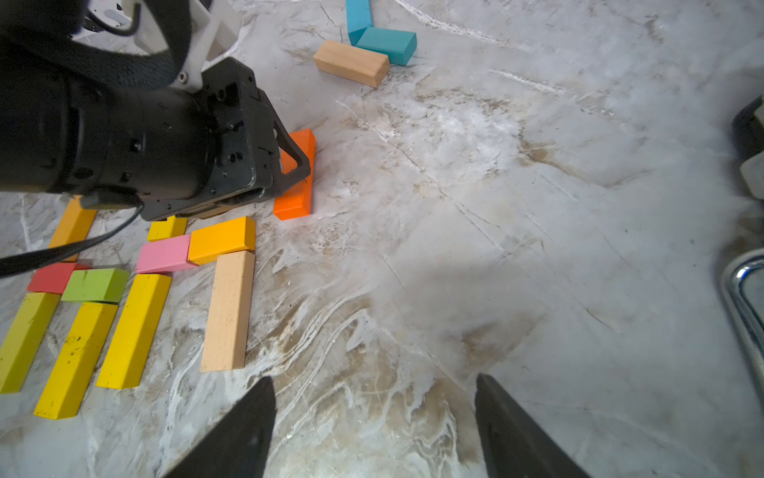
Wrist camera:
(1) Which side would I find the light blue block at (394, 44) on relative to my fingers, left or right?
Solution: right
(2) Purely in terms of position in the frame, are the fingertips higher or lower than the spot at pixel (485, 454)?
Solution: higher
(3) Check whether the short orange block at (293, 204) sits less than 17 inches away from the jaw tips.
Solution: yes
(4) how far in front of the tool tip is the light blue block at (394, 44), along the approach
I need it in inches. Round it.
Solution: approximately 11 inches
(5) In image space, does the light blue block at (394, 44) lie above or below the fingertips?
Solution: above
